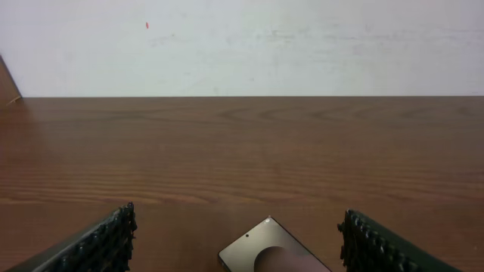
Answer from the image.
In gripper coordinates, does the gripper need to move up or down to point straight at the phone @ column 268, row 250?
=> To aim directly at the phone @ column 268, row 250, the end effector must shift, in its own frame, down.
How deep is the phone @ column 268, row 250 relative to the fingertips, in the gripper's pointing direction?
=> To be level with the phone @ column 268, row 250, the gripper must still advance 105 mm.
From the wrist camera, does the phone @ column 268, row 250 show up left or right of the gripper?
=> To center on the phone @ column 268, row 250, the arm must translate right.
